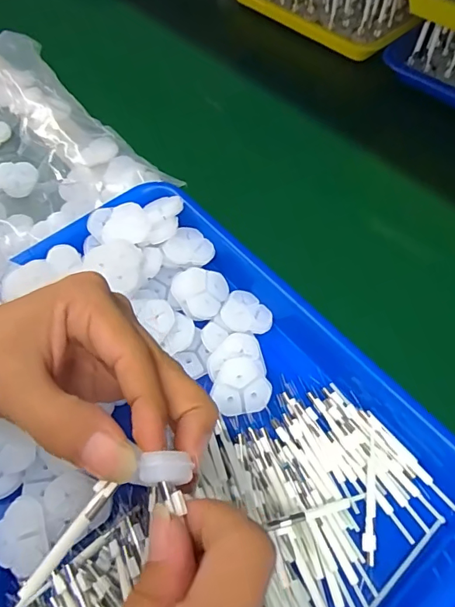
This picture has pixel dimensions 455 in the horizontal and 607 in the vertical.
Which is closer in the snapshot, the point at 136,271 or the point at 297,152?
the point at 136,271

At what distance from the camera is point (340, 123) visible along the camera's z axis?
56.7 cm

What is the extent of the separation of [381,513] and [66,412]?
0.19 m

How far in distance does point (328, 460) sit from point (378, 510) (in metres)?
0.04

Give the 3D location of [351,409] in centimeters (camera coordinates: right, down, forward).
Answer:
(7.8, 6.5, 30.2)

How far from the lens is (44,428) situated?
177mm

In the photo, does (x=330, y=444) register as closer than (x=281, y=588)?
No

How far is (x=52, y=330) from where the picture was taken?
0.659 ft

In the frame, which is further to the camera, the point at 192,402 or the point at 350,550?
the point at 350,550

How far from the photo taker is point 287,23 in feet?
1.78

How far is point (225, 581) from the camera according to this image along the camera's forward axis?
145 mm

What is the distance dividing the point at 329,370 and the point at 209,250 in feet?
0.40

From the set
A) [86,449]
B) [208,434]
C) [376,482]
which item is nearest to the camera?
[86,449]

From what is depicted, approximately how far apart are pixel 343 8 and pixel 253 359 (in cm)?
47.8

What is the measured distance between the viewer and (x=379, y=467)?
0.28 m

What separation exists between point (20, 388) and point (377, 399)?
21.4cm

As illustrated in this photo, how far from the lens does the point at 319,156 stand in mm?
604

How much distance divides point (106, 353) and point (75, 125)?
13.63 inches

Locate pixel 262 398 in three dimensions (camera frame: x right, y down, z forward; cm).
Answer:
(2.2, 5.8, 30.0)

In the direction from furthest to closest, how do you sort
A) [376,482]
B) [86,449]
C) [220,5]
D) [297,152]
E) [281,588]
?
[220,5]
[297,152]
[376,482]
[281,588]
[86,449]

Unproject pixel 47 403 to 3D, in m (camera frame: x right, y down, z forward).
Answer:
(-0.068, 0.037, 0.177)

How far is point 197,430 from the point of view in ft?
0.64

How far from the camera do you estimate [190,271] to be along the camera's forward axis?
13.03 inches
